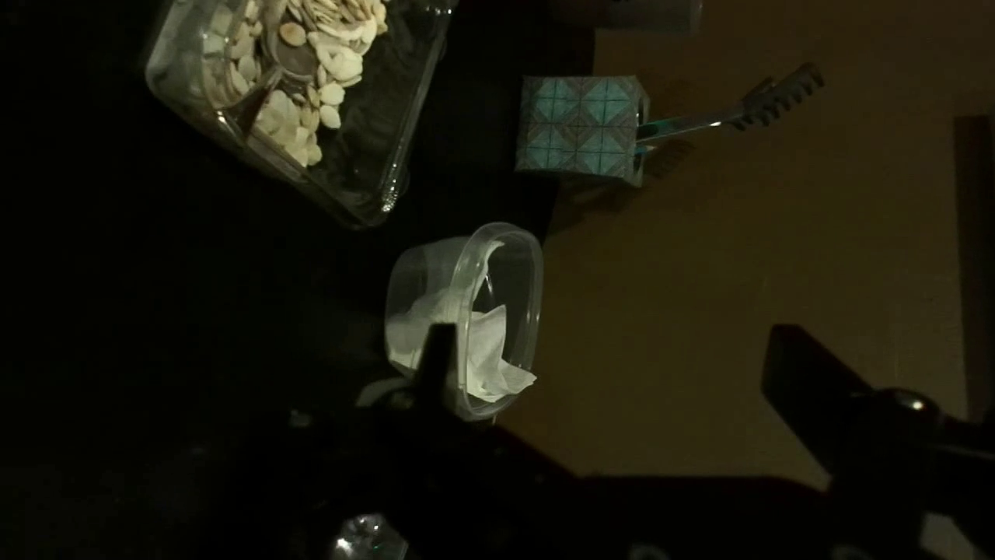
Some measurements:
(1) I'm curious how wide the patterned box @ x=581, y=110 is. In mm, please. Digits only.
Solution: 128
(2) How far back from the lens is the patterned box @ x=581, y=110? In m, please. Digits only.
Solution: 0.624
